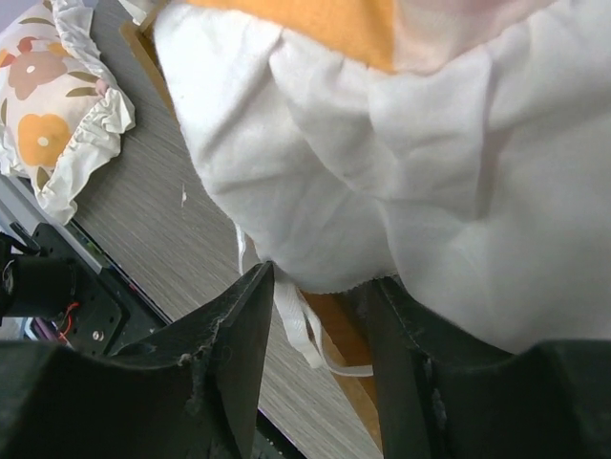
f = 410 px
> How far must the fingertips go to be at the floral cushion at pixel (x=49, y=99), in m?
0.425 metres
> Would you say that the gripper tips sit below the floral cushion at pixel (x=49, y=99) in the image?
yes
